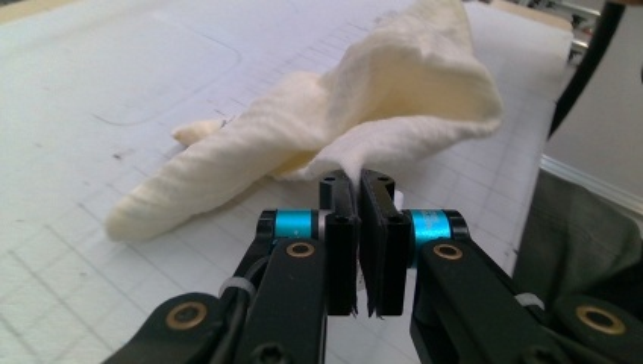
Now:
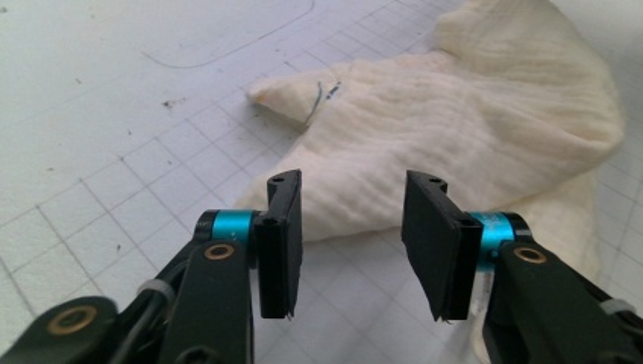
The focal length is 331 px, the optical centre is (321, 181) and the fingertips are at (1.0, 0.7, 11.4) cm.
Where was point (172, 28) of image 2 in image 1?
[118, 91]
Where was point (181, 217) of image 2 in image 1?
[135, 246]
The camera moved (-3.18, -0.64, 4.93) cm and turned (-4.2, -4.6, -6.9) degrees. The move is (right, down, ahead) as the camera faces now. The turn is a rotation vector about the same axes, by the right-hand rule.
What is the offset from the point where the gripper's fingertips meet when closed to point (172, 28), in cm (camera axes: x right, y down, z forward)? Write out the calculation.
Match in image 1: (118, 91)
Lens distortion: small
Without the rotation = (118, 91) rotated by (4.2, 4.6, 6.9) degrees = (162, 47)
Disparity in y = 47 - 28 = 19 px
Pixels from centre = 47 - 181 = -134 px
Depth = (focal length * move down - pixels from centre * move ahead) / disparity = (331 * (-0.64) - (-134) * 4.93) / 19 = (-211.84 - (-660.62)) / 19 = 448.78 / 19 = 23.6 cm
Right of the camera ~ -10.8 cm
Down from the camera ~ -11.1 cm
From the fingertips = (right, down, depth) - fingertips = (-10.8, -11.1, 23.6) - (1.0, 0.7, 11.4) = (-11.8, -11.8, 12.2) cm
Between the fingers? no
